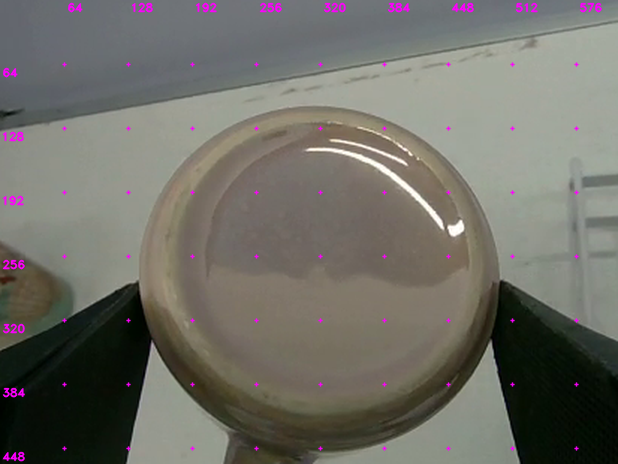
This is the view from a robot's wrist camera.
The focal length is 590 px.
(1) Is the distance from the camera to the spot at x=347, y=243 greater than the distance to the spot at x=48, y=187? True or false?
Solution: False.
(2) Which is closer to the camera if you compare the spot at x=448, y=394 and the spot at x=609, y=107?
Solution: Between the spot at x=448, y=394 and the spot at x=609, y=107, the one more in the foreground is the spot at x=448, y=394.
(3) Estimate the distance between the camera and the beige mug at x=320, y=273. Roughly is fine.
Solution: The z-distance from the camera to the beige mug at x=320, y=273 is 130 millimeters.
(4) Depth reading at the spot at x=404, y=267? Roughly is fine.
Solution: Judging by eye, the spot at x=404, y=267 is 132 millimeters from the camera.
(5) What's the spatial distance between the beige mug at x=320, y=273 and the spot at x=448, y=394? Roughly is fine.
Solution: The spot at x=448, y=394 lies at a distance from the beige mug at x=320, y=273 of about 37 millimeters.
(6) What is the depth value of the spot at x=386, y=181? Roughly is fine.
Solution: Along the camera's viewing axis, the spot at x=386, y=181 is 138 millimeters out.
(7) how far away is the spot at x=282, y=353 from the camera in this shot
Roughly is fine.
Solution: The spot at x=282, y=353 appears at a camera distance of 123 millimeters.
